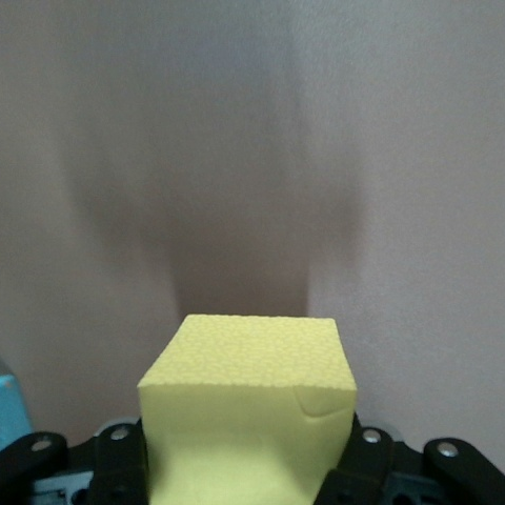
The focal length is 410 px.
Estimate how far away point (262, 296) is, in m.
0.212
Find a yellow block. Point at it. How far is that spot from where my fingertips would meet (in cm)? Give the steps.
Where the fingertips would meet: pixel (256, 411), depth: about 16.4 cm
Yellow block: pixel (247, 397), depth: about 10.4 cm
Forward = object depth - fingertip depth = 10.4 - 16.4 = -6.0 cm
Right of the fingertips: about 0.2 cm
Down from the fingertips: about -2.6 cm
Total distance = sqrt(forward^2 + right^2 + down^2) = sqrt((-6.0)^2 + 0.2^2 + (-2.6)^2) = 6.5 cm
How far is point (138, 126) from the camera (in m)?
0.198
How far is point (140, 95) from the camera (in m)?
0.195
